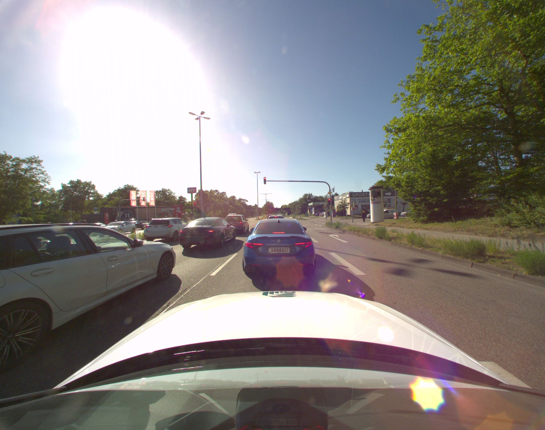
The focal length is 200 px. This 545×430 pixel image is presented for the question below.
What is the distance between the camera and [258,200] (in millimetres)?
61667

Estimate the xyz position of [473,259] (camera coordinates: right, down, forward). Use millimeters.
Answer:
(5651, 1306, 5855)

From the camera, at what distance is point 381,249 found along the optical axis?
8636 mm

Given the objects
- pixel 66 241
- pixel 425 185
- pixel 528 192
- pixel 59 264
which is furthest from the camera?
pixel 425 185

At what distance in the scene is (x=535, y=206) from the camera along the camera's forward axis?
9061mm

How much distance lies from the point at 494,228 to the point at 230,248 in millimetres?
12709

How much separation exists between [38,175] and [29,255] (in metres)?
29.4

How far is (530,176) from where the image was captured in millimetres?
9679

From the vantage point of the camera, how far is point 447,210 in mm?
13519

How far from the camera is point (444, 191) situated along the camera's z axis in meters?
12.9

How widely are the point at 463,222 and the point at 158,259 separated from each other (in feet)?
51.9

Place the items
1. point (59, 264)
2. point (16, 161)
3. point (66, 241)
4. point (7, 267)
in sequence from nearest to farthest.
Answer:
point (7, 267), point (59, 264), point (66, 241), point (16, 161)

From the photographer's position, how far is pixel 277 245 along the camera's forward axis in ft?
15.3

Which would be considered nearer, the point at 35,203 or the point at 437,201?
the point at 437,201

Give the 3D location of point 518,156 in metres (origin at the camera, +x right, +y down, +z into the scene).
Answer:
(13.86, -3.23, 11.66)

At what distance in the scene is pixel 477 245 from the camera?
6.19 m

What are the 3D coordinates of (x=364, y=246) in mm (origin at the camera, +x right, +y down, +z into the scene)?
(4053, 1509, 9408)

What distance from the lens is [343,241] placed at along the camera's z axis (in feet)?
36.9

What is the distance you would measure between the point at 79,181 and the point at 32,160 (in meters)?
76.4

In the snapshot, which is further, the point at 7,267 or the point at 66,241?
the point at 66,241

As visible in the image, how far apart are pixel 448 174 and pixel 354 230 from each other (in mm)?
6546

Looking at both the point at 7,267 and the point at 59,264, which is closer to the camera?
the point at 7,267

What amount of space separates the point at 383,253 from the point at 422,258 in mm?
1224
